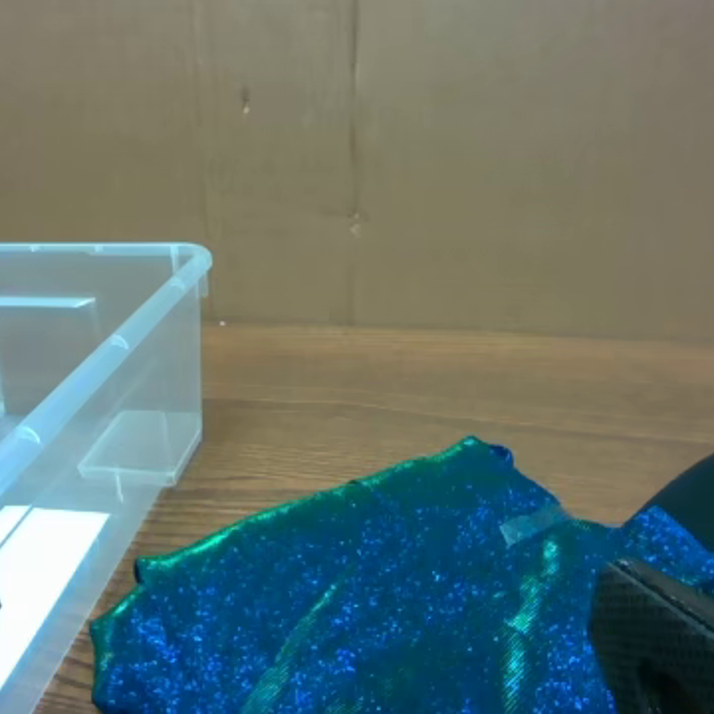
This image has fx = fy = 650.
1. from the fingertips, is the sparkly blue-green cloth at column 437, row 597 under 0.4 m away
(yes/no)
yes
